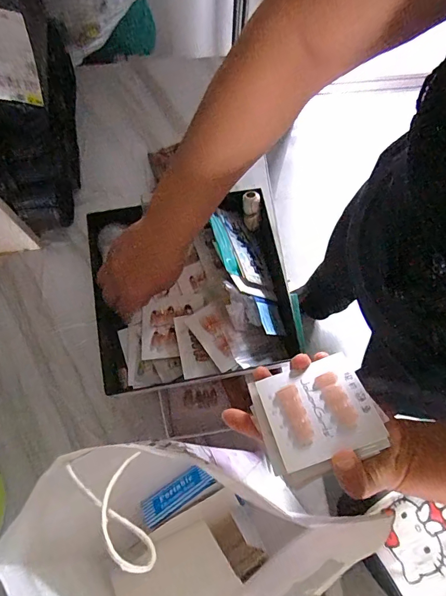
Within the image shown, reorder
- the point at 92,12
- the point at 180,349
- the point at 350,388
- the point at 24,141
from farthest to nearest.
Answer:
the point at 92,12, the point at 24,141, the point at 180,349, the point at 350,388

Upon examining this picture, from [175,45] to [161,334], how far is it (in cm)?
91.7

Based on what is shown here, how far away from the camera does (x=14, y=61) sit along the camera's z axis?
0.485 m

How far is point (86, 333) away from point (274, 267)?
0.934ft

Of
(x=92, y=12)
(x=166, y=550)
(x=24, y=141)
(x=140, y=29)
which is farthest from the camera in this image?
(x=140, y=29)

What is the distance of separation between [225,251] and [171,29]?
830 mm

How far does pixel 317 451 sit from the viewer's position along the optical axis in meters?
0.291

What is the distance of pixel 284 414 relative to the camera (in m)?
0.314

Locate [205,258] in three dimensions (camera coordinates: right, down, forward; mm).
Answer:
(-23, -50, 508)

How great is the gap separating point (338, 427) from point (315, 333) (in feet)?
3.544

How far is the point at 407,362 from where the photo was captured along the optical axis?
0.413 metres

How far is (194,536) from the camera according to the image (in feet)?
1.282

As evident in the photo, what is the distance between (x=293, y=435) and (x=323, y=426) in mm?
24

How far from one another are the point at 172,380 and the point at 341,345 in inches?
36.70

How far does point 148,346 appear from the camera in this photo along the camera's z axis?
0.487 metres

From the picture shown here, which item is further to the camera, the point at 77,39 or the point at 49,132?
the point at 77,39

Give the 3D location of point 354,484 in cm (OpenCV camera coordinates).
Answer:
(10.5, 14.9, 30.9)

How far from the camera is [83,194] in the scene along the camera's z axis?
0.630 metres

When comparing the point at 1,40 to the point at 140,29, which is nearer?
the point at 1,40

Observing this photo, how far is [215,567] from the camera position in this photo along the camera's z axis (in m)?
0.368

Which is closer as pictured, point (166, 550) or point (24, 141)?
point (166, 550)

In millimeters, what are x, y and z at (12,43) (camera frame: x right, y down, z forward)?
(-262, -317, 493)

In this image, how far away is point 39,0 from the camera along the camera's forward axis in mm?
556
